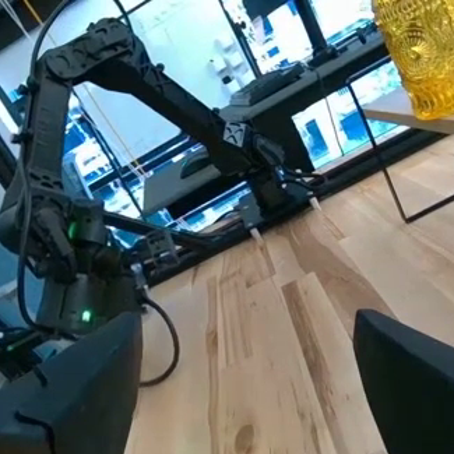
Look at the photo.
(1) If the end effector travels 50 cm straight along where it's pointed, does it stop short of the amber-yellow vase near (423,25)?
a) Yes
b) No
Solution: b)
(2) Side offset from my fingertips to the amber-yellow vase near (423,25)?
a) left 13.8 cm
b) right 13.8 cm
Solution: b)
